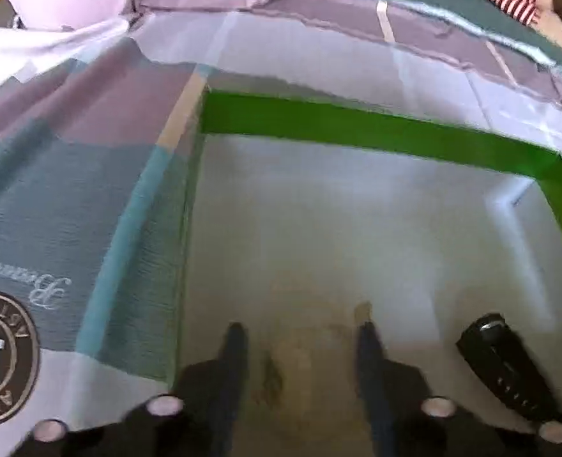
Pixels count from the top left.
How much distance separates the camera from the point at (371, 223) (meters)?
0.269 meters.
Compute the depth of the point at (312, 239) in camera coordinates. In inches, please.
10.0 inches.
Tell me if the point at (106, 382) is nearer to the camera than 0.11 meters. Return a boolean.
False
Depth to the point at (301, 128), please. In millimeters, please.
238 millimeters.
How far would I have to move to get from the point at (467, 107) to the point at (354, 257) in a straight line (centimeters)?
26.9 centimeters.
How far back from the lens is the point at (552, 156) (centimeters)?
25.6 centimeters.
